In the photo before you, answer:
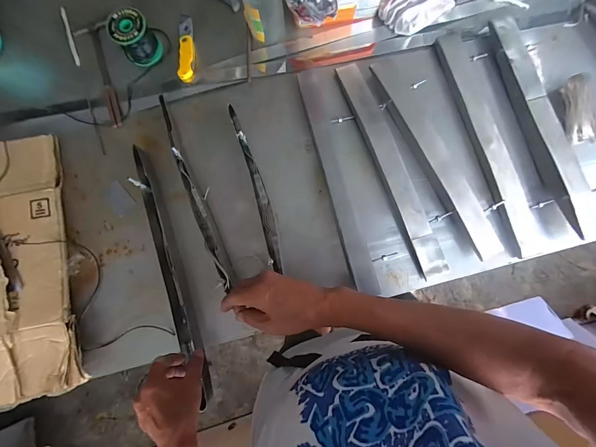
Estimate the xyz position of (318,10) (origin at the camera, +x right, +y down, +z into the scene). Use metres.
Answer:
(0.030, -0.316, 0.435)

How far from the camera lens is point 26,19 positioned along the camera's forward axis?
2.020 ft

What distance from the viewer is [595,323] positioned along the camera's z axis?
1.22 m

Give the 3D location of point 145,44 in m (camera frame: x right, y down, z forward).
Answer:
(-0.296, -0.346, 0.564)

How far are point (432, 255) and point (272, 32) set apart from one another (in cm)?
50.4

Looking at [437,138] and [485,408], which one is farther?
[437,138]

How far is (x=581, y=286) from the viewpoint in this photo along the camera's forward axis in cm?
127.0

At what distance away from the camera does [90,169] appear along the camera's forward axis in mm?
562

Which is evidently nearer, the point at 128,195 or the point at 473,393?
the point at 473,393

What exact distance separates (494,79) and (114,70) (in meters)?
0.74

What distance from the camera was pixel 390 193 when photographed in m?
0.53

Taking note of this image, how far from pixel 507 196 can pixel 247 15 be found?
560 millimetres

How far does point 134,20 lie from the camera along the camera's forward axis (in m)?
0.52

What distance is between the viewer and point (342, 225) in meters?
0.53

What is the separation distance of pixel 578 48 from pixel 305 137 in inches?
21.32

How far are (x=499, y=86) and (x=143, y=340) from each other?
0.85 metres

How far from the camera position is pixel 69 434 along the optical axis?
4.318 feet

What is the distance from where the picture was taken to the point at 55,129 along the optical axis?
1.821 feet

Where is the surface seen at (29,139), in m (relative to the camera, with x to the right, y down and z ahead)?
(-0.495, -0.155, 0.538)

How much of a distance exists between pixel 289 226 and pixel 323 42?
0.40 metres

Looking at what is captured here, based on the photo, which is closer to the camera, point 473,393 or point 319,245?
point 473,393
